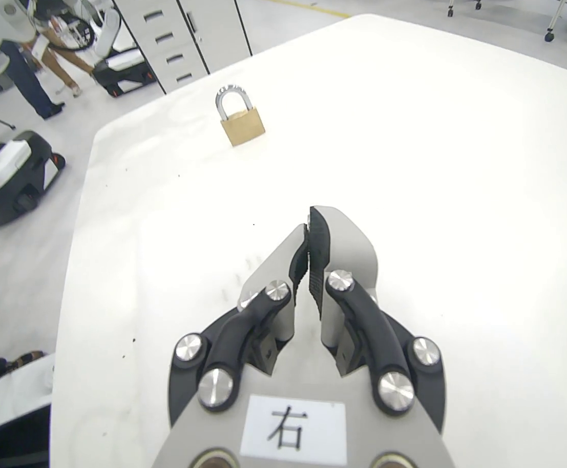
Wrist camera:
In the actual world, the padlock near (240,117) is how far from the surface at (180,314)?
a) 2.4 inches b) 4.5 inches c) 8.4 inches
c
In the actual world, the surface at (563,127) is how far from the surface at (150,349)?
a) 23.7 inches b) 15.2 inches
b
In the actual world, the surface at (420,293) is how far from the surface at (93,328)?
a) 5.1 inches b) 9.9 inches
b
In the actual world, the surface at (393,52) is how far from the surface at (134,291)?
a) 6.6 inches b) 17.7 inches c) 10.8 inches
b
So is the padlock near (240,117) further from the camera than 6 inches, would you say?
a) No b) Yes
b
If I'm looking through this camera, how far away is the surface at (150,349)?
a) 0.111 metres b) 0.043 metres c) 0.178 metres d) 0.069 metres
c
